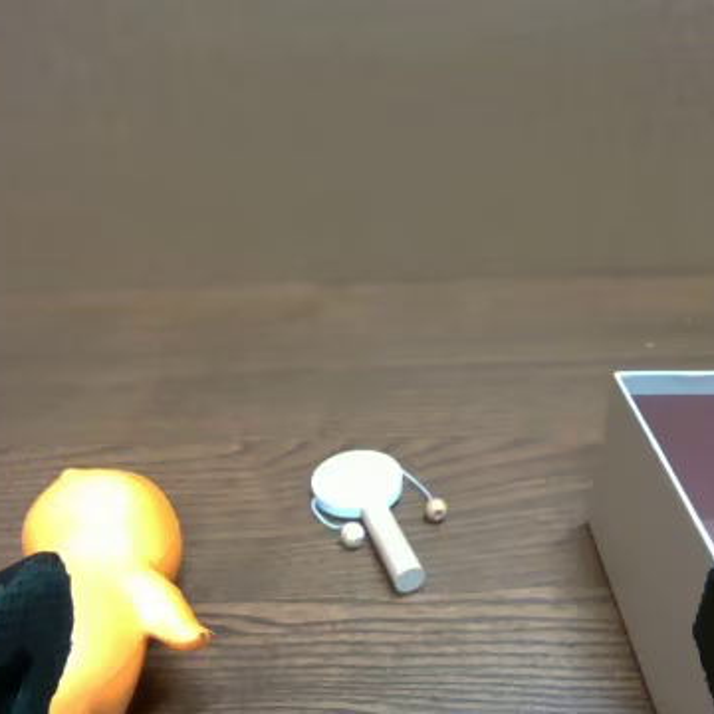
- A vertical line sweeps across the photo from right to left. Which does it reach last, the orange toy at pixel (x=102, y=518) or the wooden handle at pixel (x=397, y=556)?
a) the orange toy
b) the wooden handle
- a
- Which side of the image centre has room free of the orange toy at pixel (x=102, y=518), left or right?
a) right
b) left
- a
